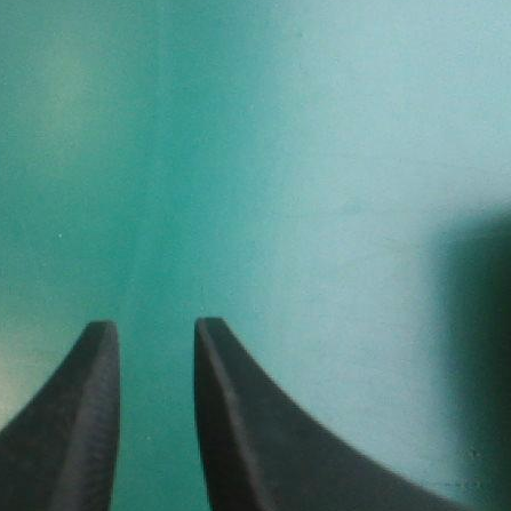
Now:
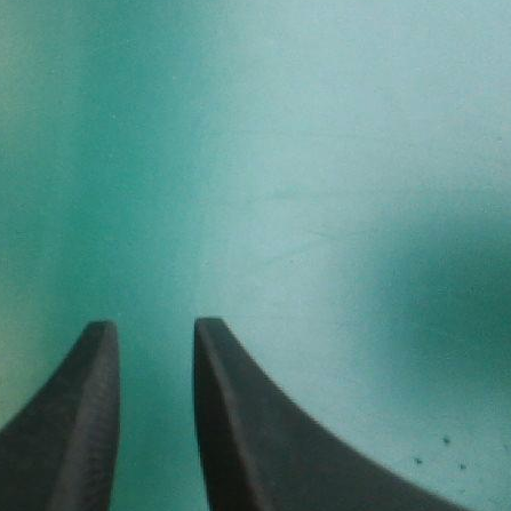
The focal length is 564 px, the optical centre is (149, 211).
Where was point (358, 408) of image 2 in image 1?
[421, 405]
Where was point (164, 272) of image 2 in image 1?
[240, 275]
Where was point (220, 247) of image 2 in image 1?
[291, 255]
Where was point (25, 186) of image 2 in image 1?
[120, 198]
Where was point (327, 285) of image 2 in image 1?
[391, 292]
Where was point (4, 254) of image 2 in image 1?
[100, 254]
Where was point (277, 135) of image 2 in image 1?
[345, 157]
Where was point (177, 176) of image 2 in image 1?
[253, 192]
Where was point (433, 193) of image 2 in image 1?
[493, 212]
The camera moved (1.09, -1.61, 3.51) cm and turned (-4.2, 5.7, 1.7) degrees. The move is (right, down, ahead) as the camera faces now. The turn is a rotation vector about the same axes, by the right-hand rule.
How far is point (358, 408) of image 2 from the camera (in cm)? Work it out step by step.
Match in image 1: (421, 405)
Lens distortion: small
With the camera's turn undone = (421, 405) rotated by (4.2, -5.7, -1.7) degrees = (355, 346)
Disparity in y = 346 - 408 = -62 px
Pixels from centre = 346 - 211 = 135 px
Depth = (focal length * move down - pixels from centre * move ahead) / disparity = (564 * (-1.61) - 135 * 3.51) / (-62) = (-908.04 - 473.85) / (-62) = -1381.89 / (-62) = 22.3 cm
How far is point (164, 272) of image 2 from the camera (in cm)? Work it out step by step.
Match in image 1: (240, 275)
Lens distortion: small
With the camera's turn undone = (240, 275) rotated by (4.2, -5.7, -1.7) degrees = (184, 231)
Disparity in y = 231 - 272 = -41 px
Pixels from centre = 231 - 211 = 20 px
Depth = (focal length * move down - pixels from centre * move ahead) / disparity = (564 * (-1.61) - 20 * 3.51) / (-41) = (-908.04 - 70.2) / (-41) = -978.24 / (-41) = 23.9 cm
